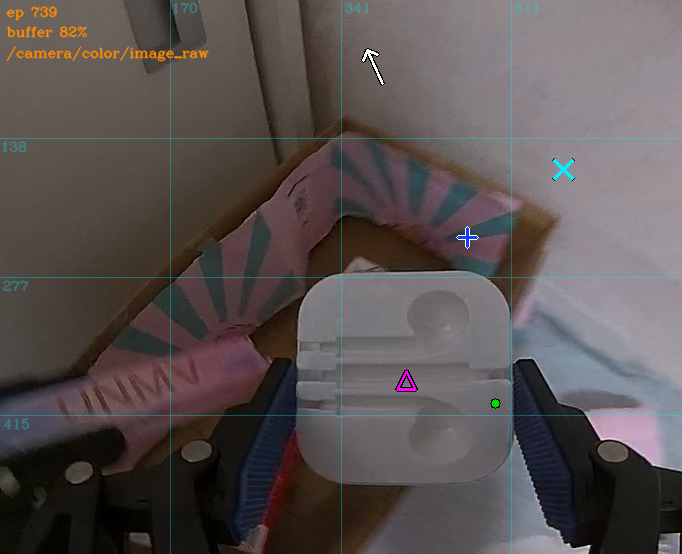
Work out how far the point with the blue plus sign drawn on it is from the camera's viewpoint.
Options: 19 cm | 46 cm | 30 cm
30 cm
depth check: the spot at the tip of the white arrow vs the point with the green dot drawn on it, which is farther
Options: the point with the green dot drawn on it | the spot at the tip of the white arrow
the spot at the tip of the white arrow
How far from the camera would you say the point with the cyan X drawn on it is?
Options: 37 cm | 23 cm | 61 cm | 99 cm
23 cm
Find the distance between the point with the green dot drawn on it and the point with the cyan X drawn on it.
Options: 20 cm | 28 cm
20 cm
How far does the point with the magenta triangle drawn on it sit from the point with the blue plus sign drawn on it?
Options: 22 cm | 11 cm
22 cm
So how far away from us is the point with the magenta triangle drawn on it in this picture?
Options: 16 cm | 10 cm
10 cm
